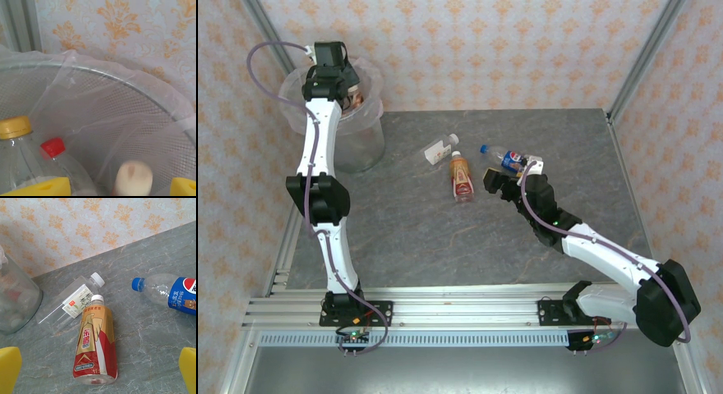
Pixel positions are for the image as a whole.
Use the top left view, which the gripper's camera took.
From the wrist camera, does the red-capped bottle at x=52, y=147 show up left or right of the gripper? Left
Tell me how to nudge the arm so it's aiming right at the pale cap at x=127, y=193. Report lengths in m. Right by 0.005 metres / down by 0.033 metres
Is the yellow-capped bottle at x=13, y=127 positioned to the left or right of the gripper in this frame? Left
